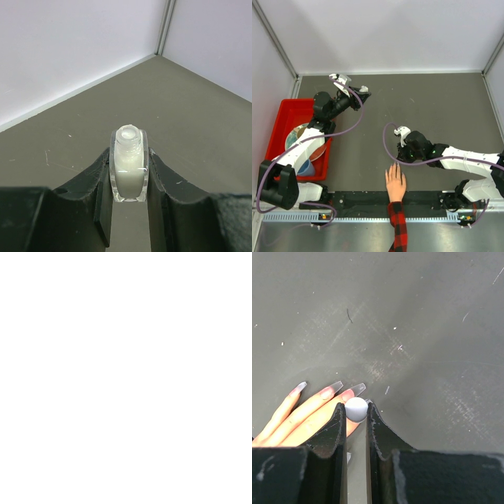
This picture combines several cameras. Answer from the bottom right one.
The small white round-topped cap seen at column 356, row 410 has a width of fourteen millimetres.
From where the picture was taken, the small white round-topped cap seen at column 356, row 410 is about one hundred twenty-nine millimetres away.
